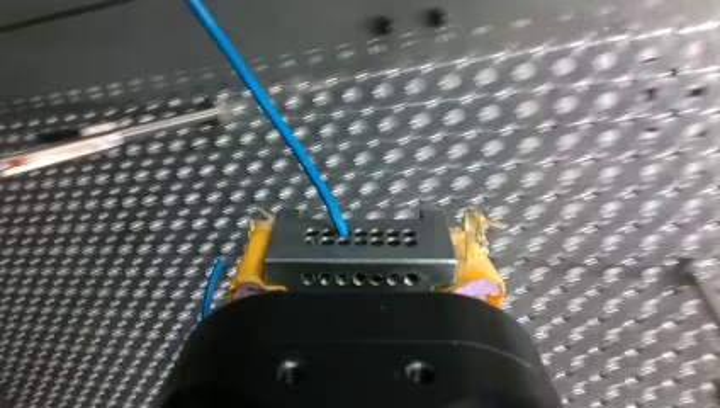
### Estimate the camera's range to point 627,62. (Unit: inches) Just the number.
10.2

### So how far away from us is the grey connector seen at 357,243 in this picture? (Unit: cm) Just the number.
12.0

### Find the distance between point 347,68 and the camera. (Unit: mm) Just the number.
309

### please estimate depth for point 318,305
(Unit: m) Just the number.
0.086

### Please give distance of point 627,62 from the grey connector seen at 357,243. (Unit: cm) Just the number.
21.3

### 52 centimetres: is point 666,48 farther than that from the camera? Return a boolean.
False

